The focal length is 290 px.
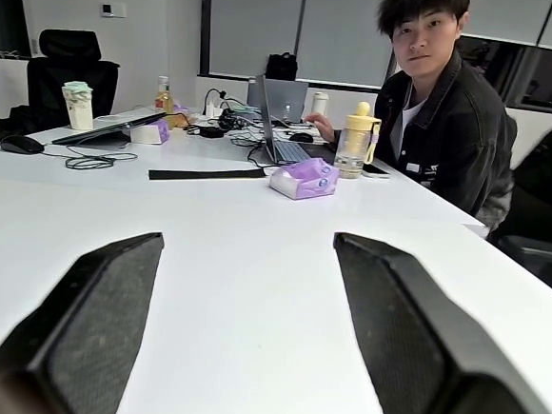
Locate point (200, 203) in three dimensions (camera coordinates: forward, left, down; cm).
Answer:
(52.4, 13.9, -0.7)

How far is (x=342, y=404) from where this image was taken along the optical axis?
0.697 ft

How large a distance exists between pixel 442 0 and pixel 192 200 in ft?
2.44

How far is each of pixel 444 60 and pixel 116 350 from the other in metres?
0.95

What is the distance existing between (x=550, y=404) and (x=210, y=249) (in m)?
0.36

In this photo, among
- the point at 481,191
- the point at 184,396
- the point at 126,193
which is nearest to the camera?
the point at 184,396

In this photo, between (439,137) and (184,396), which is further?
(439,137)

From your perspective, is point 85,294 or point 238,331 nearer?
point 85,294

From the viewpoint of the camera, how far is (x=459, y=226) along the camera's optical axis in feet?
1.83

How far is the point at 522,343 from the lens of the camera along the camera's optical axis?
0.958ft

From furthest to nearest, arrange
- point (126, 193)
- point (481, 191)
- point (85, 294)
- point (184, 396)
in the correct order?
point (481, 191), point (126, 193), point (184, 396), point (85, 294)

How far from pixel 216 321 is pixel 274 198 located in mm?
344

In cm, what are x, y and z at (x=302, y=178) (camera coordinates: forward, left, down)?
(59.1, -5.2, -5.7)

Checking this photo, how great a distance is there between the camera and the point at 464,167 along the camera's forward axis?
756 mm

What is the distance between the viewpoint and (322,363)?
0.24 meters

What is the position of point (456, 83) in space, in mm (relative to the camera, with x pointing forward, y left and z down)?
(792, -464, -317)

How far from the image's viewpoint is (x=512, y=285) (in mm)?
387

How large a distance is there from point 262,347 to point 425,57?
0.82m

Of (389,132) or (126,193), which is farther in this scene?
(389,132)

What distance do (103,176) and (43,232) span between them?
0.785 ft

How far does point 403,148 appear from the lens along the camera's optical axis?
35.29 inches

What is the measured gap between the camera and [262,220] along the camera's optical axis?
1.594 feet

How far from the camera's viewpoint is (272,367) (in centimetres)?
23.3
